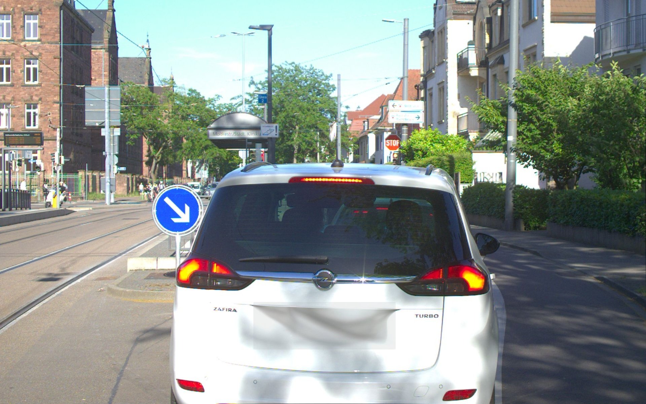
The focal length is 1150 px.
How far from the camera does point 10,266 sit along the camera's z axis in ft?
66.4

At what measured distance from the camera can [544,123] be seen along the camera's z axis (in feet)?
120

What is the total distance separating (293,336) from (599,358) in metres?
5.45

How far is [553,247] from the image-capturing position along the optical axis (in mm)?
26314

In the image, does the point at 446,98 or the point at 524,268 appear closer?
the point at 524,268

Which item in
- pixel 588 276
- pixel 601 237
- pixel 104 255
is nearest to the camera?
pixel 588 276

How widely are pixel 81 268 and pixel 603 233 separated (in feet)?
42.1

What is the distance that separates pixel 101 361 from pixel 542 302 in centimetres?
731

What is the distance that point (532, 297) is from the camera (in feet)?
51.8

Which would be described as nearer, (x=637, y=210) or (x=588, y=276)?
(x=588, y=276)

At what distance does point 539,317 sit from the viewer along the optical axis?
1360 centimetres

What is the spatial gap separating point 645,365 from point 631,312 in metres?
4.15

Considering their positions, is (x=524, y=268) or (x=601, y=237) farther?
(x=601, y=237)

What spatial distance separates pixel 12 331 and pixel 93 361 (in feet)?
7.62

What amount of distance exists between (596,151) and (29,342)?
21.9 meters

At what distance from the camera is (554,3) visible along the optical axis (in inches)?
1950

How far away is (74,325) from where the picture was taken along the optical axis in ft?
40.1

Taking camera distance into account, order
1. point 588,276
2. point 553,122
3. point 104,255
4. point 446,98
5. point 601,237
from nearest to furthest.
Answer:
1. point 588,276
2. point 104,255
3. point 601,237
4. point 553,122
5. point 446,98

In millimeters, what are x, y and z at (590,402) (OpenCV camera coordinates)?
(1967, 1476, 8400)

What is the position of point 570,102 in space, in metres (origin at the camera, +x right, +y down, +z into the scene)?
(6.65, -2.51, 30.74)

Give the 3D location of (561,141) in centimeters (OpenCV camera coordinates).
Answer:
(718, -168, 3446)

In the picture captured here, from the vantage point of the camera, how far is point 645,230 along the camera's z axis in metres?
24.1

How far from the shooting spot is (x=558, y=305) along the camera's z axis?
14.9 meters
